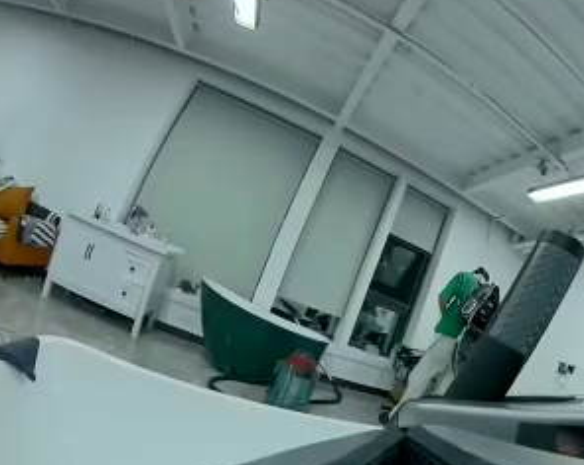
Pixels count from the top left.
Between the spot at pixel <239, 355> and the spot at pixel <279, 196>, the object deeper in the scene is the spot at pixel <279, 196>.
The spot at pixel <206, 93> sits 3.46 m from the camera.
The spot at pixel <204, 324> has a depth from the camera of 2.54 m.
